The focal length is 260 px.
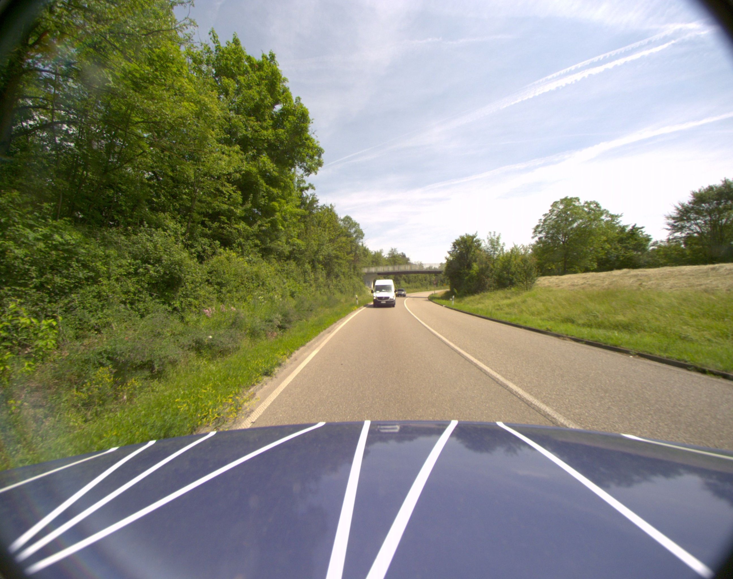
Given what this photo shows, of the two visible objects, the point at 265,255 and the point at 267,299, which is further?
the point at 265,255

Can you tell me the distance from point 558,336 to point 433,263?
45.7 meters

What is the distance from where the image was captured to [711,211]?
27.2 m

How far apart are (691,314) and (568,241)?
101 ft

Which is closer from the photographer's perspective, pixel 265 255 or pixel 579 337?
pixel 579 337

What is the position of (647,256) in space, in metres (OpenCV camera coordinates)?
(39.72, -5.03, 36.56)

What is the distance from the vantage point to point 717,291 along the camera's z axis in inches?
369

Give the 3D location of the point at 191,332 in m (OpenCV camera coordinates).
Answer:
(-4.68, 1.05, 6.82)

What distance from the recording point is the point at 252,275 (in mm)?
11560

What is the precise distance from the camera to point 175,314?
705 centimetres

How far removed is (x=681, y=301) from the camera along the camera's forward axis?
899 cm

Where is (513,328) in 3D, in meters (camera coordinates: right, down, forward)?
(6.18, 1.54, 10.88)

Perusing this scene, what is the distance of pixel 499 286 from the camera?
2513 cm

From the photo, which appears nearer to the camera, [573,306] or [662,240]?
[573,306]

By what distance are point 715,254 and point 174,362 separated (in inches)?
1864

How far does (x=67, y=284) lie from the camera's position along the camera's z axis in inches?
186

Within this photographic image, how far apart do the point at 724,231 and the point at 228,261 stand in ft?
148

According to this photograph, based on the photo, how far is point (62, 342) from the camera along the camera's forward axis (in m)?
4.05

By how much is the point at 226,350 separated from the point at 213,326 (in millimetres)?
1544

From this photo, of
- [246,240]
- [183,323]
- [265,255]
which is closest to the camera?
[183,323]

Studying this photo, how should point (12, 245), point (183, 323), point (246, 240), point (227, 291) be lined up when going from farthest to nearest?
point (246, 240), point (227, 291), point (183, 323), point (12, 245)

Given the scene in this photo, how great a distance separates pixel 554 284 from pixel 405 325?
55.6 ft

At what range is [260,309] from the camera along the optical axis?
9947 millimetres
